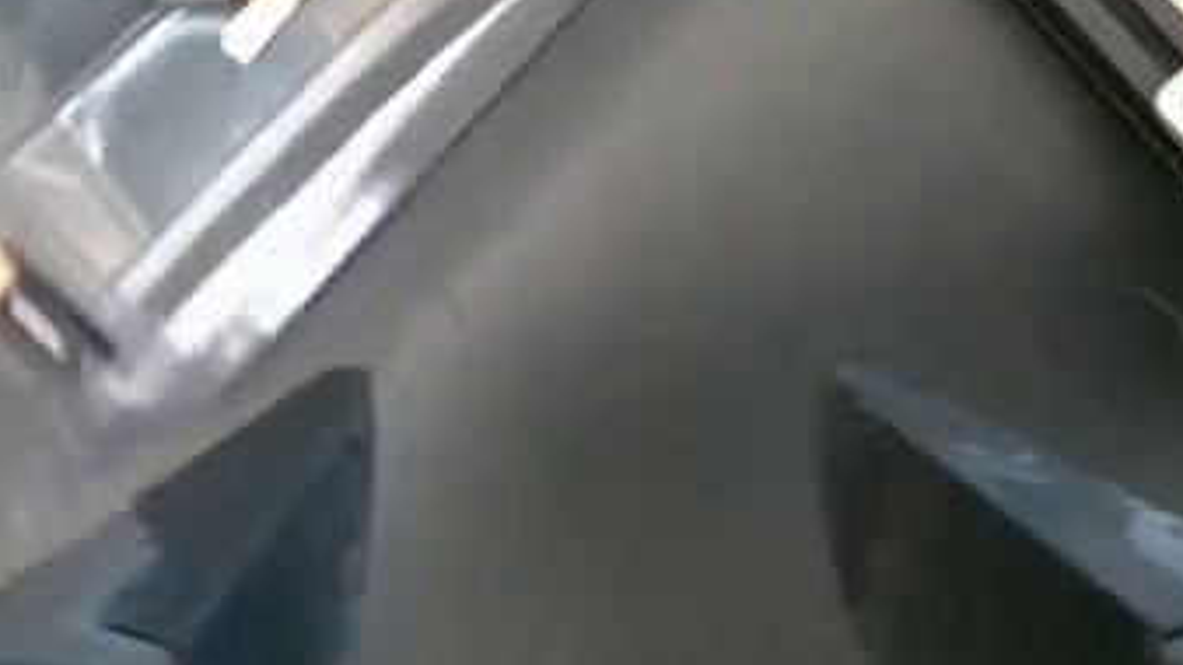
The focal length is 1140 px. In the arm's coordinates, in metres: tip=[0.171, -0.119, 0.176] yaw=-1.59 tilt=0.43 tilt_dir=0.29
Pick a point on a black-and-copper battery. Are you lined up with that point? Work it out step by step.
Black-and-copper battery: at (1, 281)
Where the gripper would land: (628, 340)
Error right in the image ≈ -0.170 m
Error up in the image ≈ 0.015 m
Image right, in the arm's axes = (cos(yaw), sin(yaw)) = (cos(-1.59), sin(-1.59)) = (-0.019, -1.000)
Image up, in the arm's axes = (-sin(yaw), cos(yaw)) = (1.000, -0.019)
Move = error right · image right + error up · image up = -0.170 · (-0.019, -1.000) + 0.015 · (1.000, -0.019) = (0.018, 0.170) m
New position = tip + move = (0.171, -0.119) + (0.018, 0.170) = (0.189, 0.051) m
Length of the move = √(0.018² + 0.170²) = 0.171 m
Lined up (within 0.02 m)? 0.171 ≥ 0.02, so no
